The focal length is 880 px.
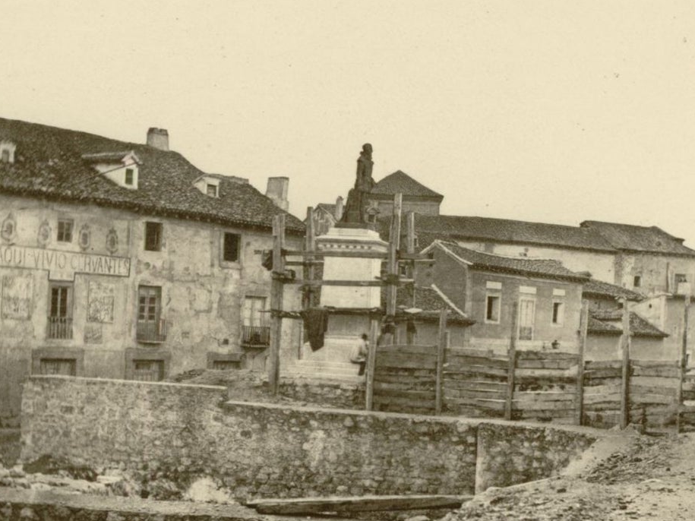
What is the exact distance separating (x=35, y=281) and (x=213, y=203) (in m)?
6.28

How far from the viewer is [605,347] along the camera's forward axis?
103 ft

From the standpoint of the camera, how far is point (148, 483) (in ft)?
45.6

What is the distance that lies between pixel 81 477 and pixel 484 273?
17563 mm

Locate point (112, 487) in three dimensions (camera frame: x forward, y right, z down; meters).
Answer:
(13.71, -3.66, 3.55)

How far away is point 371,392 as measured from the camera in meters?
14.1

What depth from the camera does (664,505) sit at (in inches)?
291

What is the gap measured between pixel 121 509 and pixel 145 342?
1626 centimetres

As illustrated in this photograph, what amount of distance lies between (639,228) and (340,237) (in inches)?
1205

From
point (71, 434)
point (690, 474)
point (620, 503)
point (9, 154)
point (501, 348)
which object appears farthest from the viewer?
point (501, 348)

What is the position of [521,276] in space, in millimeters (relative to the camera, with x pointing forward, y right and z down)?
(30398, 5976, 563)

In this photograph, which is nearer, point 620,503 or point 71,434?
point 620,503

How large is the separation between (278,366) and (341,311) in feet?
4.98

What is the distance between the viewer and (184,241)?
25.6 metres

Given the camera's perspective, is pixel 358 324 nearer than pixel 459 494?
No

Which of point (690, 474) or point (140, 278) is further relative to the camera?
point (140, 278)

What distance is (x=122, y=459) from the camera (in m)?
14.3

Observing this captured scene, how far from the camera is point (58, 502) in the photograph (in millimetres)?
8600

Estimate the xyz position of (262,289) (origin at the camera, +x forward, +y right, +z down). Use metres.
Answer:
(27.49, -2.65, 0.91)

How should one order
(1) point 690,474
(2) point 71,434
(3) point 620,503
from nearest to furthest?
(3) point 620,503 < (1) point 690,474 < (2) point 71,434

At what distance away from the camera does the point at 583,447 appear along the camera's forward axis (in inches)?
447

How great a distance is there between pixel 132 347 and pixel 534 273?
14121 mm

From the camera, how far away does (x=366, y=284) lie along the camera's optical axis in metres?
14.8
